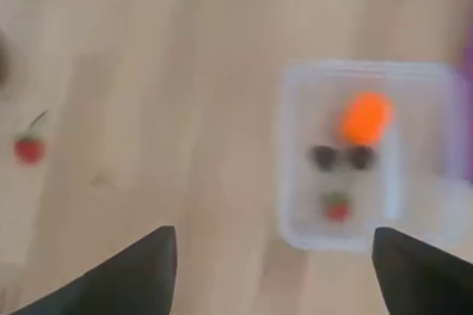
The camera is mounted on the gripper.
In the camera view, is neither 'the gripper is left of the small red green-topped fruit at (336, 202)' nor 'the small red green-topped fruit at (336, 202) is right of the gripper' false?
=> yes
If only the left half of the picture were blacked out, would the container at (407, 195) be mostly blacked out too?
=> no
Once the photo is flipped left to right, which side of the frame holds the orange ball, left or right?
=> left
